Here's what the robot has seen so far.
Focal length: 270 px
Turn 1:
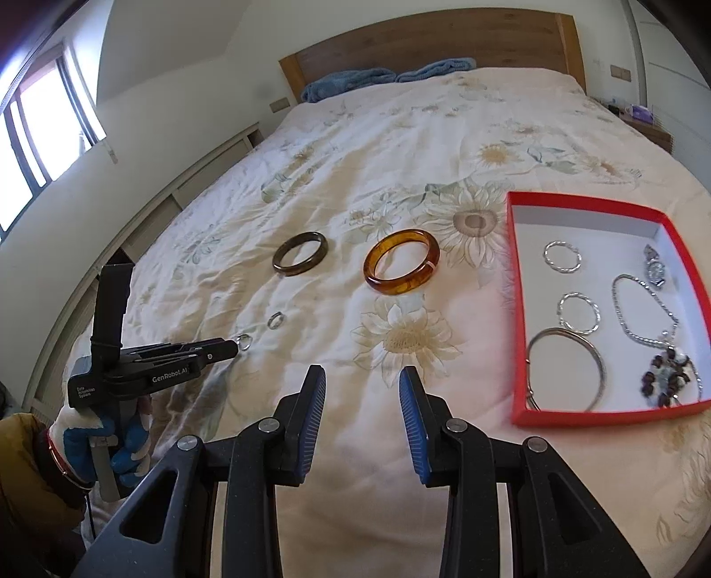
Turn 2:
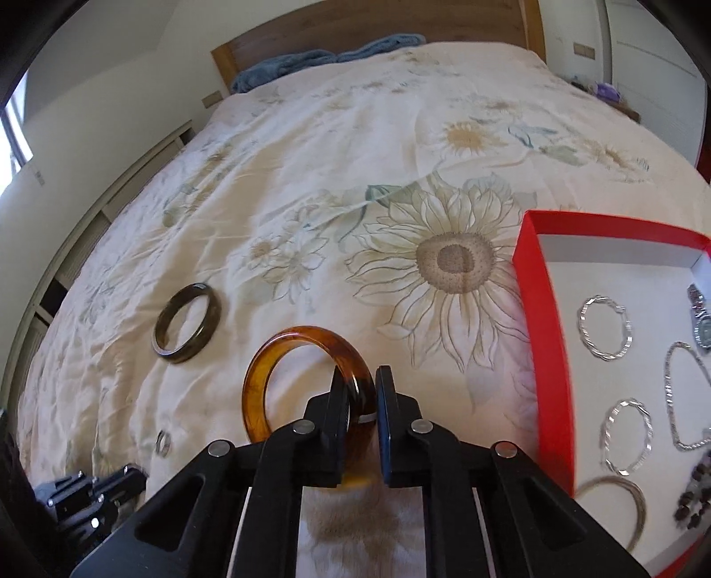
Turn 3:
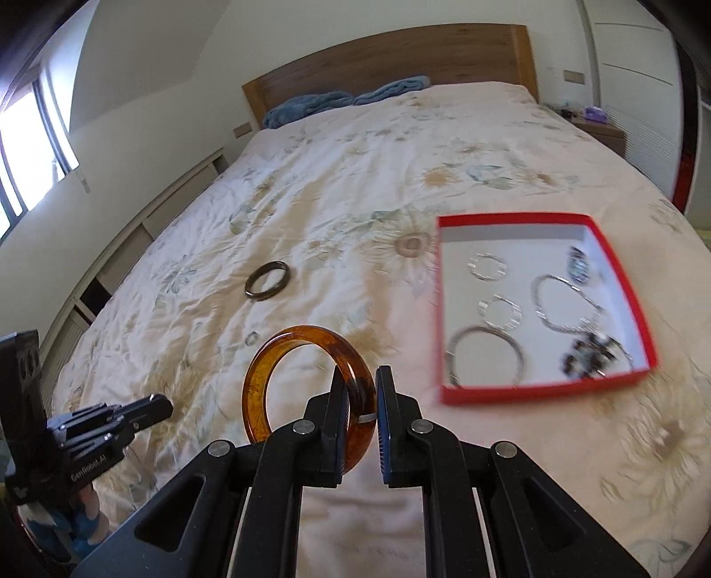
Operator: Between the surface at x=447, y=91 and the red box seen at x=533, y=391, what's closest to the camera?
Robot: the red box seen at x=533, y=391
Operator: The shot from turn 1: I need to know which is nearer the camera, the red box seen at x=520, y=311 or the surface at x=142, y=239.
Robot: the red box seen at x=520, y=311
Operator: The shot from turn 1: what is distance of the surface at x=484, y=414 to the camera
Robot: 158 mm
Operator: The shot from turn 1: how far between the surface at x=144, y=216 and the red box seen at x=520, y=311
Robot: 1711 mm
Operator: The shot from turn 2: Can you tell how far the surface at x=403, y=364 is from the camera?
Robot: 135 mm
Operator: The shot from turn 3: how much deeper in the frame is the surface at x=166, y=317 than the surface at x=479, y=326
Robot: 159 mm
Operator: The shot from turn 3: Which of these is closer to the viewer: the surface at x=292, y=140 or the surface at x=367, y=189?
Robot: the surface at x=367, y=189
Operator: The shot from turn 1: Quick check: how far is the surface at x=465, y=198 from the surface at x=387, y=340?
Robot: 209 mm
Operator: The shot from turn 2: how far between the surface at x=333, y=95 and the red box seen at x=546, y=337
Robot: 721 mm
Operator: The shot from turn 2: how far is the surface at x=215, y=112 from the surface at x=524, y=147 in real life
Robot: 1411 mm
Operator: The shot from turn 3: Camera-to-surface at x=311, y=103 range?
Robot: 1152 mm
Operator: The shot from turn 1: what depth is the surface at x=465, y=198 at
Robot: 302 mm
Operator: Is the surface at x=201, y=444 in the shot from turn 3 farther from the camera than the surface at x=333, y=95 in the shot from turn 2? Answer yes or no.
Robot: no
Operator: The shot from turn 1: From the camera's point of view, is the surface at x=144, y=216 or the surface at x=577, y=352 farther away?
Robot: the surface at x=144, y=216
